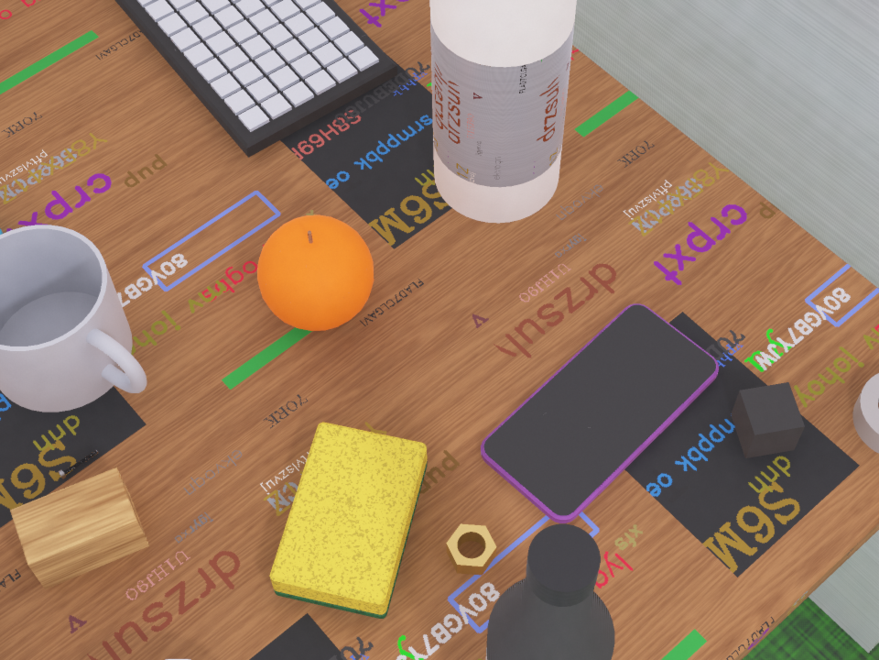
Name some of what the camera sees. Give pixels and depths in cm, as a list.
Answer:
- sponge (350, 521): 79.4 cm
- cube (767, 420): 82.0 cm

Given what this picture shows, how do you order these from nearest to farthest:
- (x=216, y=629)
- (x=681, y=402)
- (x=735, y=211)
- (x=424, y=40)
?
(x=216, y=629) < (x=681, y=402) < (x=735, y=211) < (x=424, y=40)

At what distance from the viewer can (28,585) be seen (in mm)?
804

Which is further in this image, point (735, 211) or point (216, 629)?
point (735, 211)

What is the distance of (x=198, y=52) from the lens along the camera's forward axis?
39.47 inches

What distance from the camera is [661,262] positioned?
92.0cm

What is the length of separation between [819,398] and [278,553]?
35.2cm

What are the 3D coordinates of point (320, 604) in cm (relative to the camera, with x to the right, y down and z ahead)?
(-6.9, 15.9, 79.2)

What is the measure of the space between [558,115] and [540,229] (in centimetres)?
9.3

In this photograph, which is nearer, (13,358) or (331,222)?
(13,358)

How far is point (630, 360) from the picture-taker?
87.0 cm

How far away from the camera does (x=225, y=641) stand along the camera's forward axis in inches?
30.87

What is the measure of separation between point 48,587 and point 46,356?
13.6 cm

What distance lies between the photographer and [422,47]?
102.6 centimetres

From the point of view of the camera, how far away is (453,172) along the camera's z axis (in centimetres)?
91.1

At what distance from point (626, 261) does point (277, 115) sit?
26.9 centimetres

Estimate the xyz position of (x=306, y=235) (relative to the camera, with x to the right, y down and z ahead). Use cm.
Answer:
(-8.3, -5.9, 85.1)

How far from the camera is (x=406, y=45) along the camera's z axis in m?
1.03
